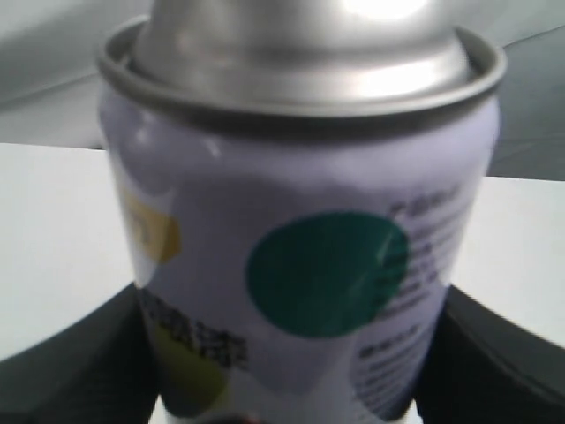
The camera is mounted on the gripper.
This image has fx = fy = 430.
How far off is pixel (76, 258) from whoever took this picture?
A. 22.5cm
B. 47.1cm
B. 47.1cm
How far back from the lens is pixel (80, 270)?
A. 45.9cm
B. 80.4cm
A. 45.9cm
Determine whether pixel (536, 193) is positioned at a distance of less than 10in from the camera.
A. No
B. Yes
A. No
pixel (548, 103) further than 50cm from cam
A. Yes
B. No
A. Yes
